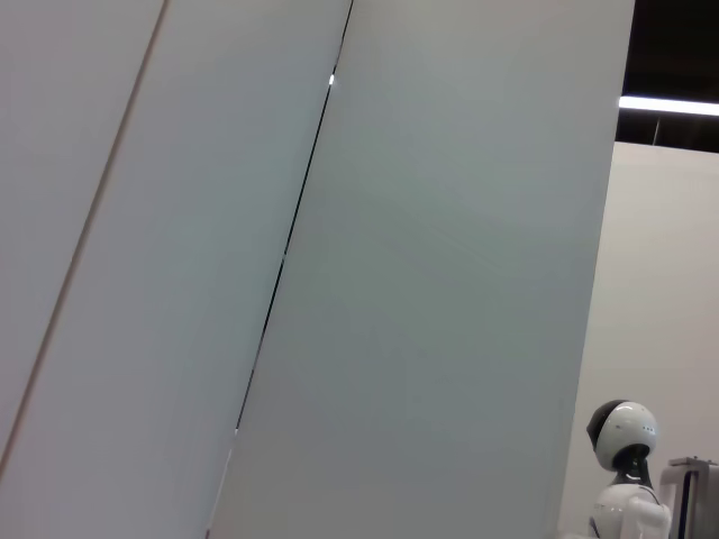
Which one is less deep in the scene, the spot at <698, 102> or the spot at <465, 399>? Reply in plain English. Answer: For the spot at <698, 102> versus the spot at <465, 399>, closer to the camera is the spot at <465, 399>.
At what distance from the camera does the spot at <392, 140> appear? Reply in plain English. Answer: The spot at <392, 140> is at a depth of 90.1 cm.
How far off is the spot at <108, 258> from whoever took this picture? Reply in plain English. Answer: The distance from the camera to the spot at <108, 258> is 52.7 cm.
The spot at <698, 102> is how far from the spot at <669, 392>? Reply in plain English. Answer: The 3D distance between the spot at <669, 392> and the spot at <698, 102> comes to 205.9 cm.
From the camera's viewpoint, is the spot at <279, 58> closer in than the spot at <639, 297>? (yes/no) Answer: yes
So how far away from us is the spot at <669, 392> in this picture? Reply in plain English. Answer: The camera sees the spot at <669, 392> at a depth of 305.0 cm.
